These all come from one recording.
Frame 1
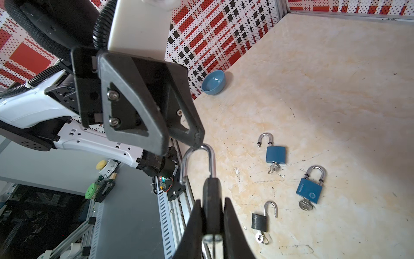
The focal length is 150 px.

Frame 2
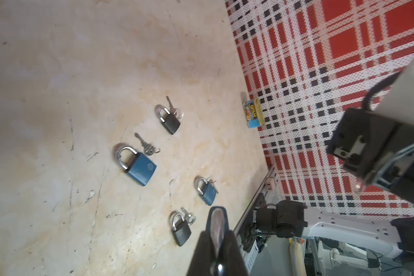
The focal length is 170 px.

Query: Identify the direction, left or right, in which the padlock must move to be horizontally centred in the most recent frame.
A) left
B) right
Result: B) right
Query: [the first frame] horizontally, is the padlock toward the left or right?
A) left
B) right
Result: B) right
